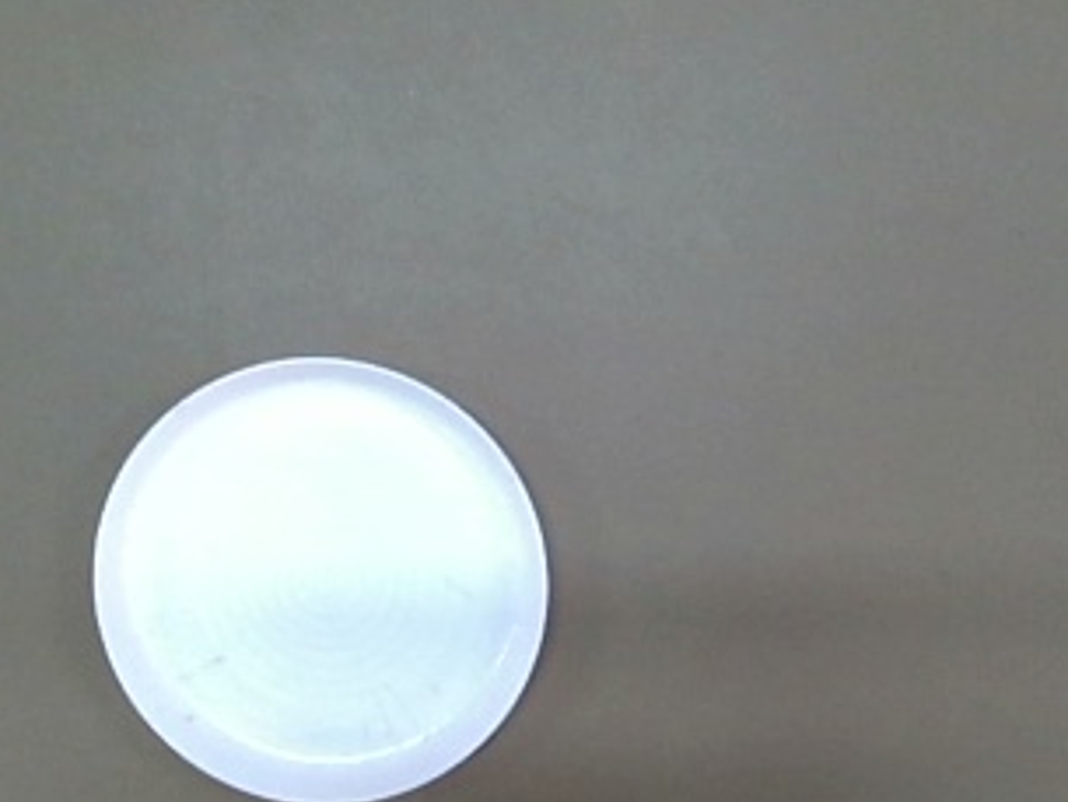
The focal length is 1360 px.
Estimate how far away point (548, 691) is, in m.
0.568
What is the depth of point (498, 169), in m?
0.537
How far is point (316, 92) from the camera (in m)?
0.533
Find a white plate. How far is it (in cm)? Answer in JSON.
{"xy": [323, 583], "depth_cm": 55.6}
